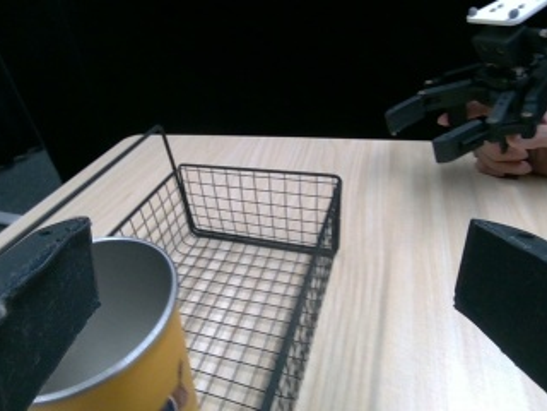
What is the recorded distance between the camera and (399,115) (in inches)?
15.44

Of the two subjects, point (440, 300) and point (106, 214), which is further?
point (106, 214)

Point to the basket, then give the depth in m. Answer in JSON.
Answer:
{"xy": [265, 232], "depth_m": 0.366}

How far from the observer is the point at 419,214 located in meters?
0.368

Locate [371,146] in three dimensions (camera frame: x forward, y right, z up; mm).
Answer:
(494, 126, 77)

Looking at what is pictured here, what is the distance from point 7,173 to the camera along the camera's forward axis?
6.839 ft

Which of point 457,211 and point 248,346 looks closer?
point 248,346

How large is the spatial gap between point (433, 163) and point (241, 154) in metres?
0.237

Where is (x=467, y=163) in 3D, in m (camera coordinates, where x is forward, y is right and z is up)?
(0.439, 0.219, 0.048)

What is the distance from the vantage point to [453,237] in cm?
33.9

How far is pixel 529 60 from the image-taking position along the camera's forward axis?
331mm

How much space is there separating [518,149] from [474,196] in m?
0.058

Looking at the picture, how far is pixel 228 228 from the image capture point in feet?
1.228

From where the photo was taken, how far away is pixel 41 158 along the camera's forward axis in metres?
2.219

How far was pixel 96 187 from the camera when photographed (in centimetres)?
47.2

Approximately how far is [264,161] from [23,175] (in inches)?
84.13

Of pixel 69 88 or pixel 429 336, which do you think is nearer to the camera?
pixel 429 336

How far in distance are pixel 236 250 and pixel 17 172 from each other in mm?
2323

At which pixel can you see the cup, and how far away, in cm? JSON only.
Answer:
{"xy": [137, 360], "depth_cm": 12.6}
